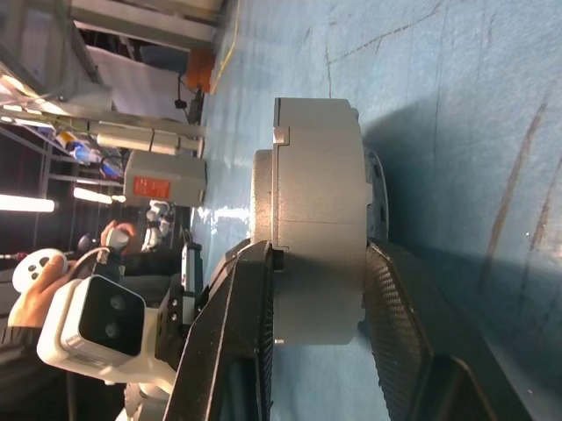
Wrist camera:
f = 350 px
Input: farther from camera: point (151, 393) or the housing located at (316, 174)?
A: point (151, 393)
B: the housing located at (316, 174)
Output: A
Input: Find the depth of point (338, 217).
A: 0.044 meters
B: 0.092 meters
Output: B
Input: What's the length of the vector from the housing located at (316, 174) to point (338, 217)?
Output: 0.013 meters
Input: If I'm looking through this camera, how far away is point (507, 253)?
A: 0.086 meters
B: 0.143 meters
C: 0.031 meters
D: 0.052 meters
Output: A
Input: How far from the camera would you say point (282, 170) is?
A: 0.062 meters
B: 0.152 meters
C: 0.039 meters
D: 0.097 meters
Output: D
